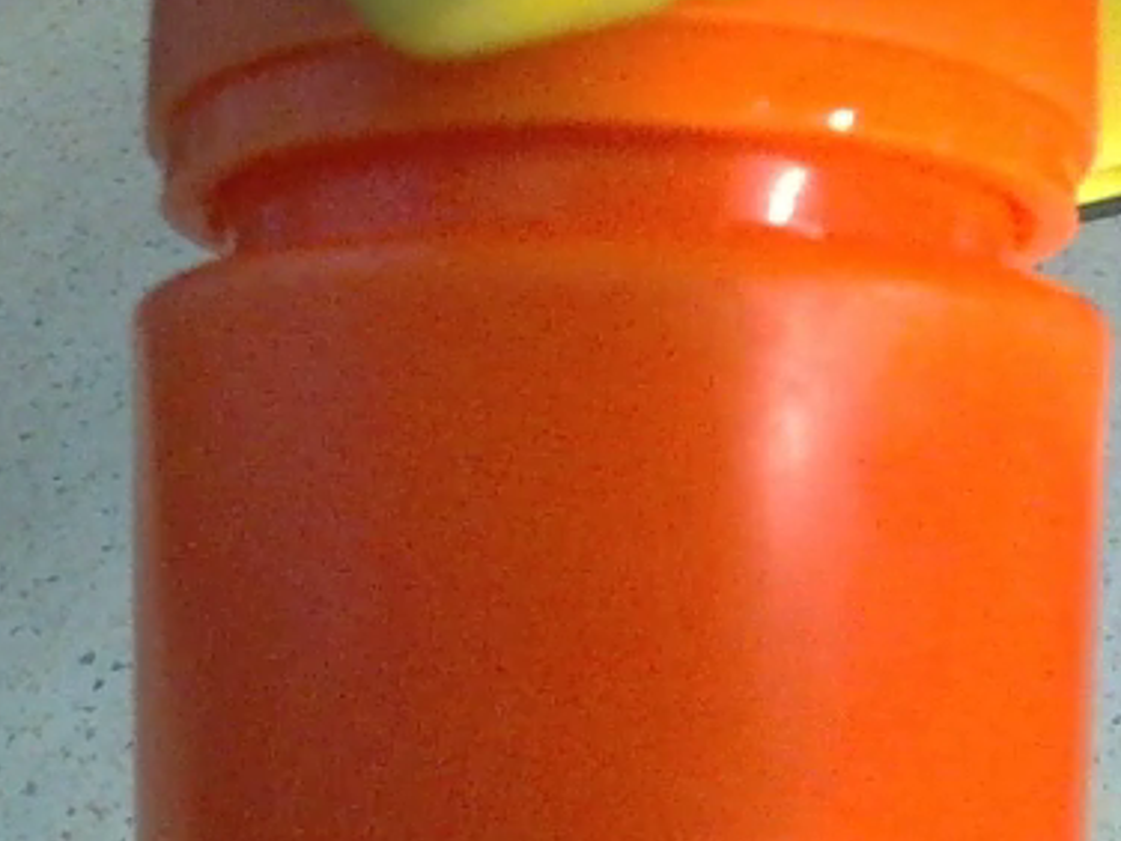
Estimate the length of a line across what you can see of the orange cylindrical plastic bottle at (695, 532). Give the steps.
True size ≈ 4.7 cm
Edge pixels: (141, 532), (1095, 532)
Size in the image = 1095 − 141 = 954 px
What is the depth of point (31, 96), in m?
0.449
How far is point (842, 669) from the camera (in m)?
0.049
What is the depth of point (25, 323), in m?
0.387
